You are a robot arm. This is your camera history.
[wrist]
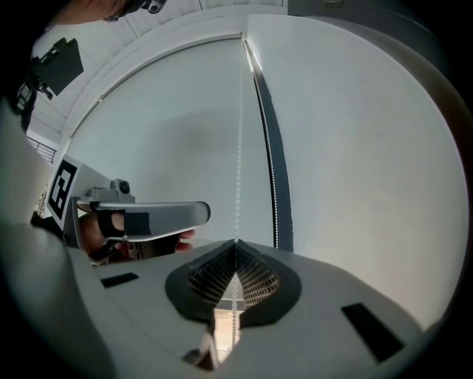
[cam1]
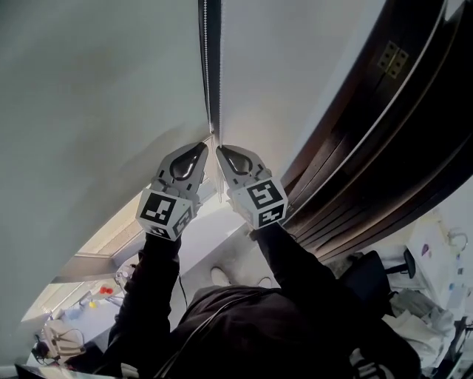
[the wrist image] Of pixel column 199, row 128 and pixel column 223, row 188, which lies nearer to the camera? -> pixel column 223, row 188
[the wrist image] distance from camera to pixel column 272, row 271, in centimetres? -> 5.9 cm
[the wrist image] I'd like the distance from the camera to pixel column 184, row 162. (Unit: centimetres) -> 29.9 cm
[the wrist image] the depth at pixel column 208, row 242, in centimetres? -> 25.0 cm
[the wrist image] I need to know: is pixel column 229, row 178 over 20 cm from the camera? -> yes
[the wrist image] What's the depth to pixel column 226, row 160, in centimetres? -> 28.5 cm
